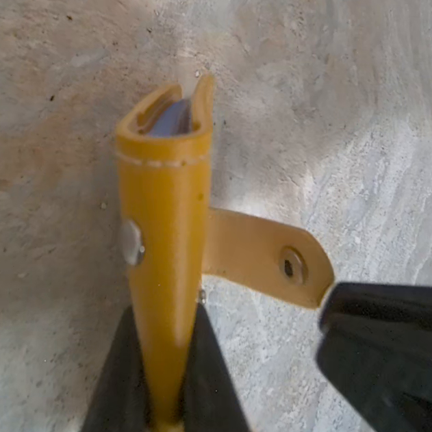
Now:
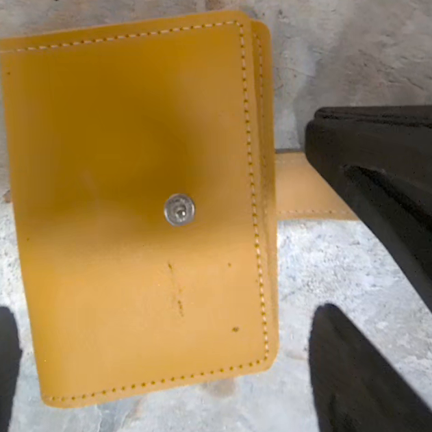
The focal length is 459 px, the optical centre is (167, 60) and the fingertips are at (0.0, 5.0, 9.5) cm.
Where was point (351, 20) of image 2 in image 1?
[264, 131]
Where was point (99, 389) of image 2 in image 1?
out of view
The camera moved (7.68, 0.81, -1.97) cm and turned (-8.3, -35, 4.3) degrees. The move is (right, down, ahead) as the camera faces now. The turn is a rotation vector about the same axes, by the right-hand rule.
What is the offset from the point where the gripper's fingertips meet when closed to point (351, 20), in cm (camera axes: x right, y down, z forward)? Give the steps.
Match in image 1: (264, 131)
Lens distortion: small
Without the rotation = (264, 131) rotated by (8.3, 35, -4.3) degrees = (659, 53)
Shift in x = 659 − 351 = 308 px
Pixels from centre = 659 − 167 = 492 px
Depth = (focal length × move right − pixels from centre × move ahead) / shift = (459 × 7.68 − 492 × (-1.97)) / 308 = (3525.12 − (-969.24)) / 308 = 4494.36 / 308 = 14.6 cm
Right of the camera = (x − centre x) × depth / focal length = (351 − 167) × 14.6 / 459 = 5.9 cm
Down from the camera = (y − centre y) × depth / focal length = (20 − 60) × 14.6 / 459 = -1.3 cm
From the fingertips = (right, down, depth) − fingertips = (5.9, -1.3, 14.6) − (0.0, 5.0, 9.5) = (5.9, -6.3, 5.1) cm
Between the fingers? no
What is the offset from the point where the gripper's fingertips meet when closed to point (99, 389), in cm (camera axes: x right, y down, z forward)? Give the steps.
Match in image 1: out of view, so can't triangulate
Depth ≈ 13.8 cm
Right of the camera ≈ -2.0 cm
Down from the camera ≈ 9.2 cm
From the fingertips = (right, down, depth) − fingertips = (-2.0, 9.2, 13.8) − (0.0, 5.0, 9.5) = (-2.0, 4.2, 4.3) cm
Between the fingers? no
